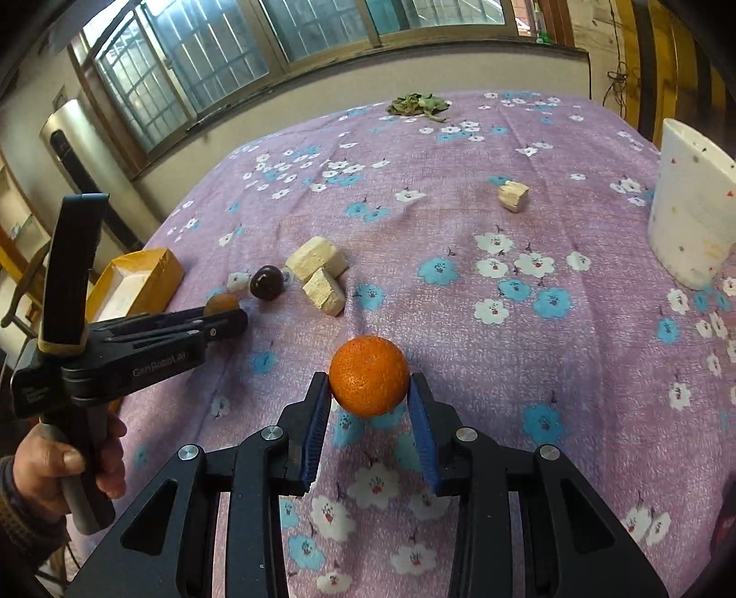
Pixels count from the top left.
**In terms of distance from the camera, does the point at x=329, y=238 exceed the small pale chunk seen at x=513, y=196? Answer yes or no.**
Yes.

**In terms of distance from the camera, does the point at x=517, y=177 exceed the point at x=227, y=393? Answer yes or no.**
Yes.

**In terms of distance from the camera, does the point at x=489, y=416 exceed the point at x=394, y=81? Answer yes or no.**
No.

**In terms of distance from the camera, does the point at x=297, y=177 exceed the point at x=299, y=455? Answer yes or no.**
Yes.

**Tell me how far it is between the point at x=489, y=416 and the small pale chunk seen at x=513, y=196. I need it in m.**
0.159 m.

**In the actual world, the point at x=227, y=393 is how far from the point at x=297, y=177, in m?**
0.296 m.

